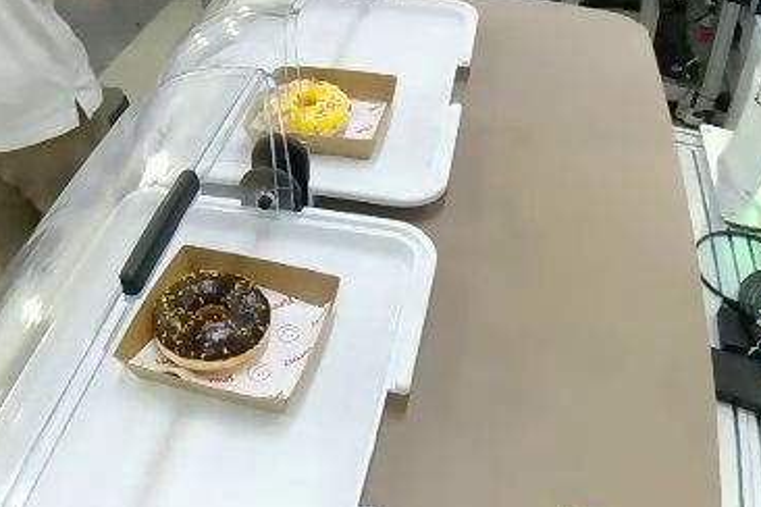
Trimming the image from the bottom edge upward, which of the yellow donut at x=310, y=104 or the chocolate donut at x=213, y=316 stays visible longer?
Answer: the yellow donut
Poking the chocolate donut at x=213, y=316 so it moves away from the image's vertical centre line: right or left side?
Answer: right
